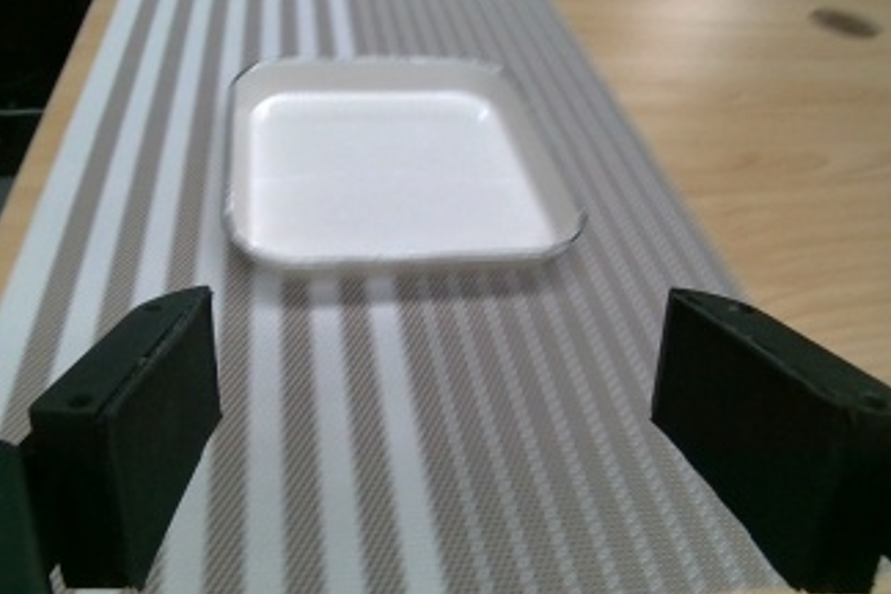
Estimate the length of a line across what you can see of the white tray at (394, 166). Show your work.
Real size ≈ 15.1 cm
Opposite edges: (229, 165), (554, 165)
Apparent size = 554 − 229 = 325 px
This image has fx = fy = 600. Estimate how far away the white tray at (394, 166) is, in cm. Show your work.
Distance = focal length × real size ÷ apparent size = 600 × 15.1 ÷ 325 = 27.9 cm
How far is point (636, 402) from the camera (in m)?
0.215
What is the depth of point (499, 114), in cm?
32.1
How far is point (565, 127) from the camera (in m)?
0.328
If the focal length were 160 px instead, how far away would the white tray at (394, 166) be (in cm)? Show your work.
Distance = focal length × real size ÷ apparent size = 160 × 15.1 ÷ 325 = 7.4 cm
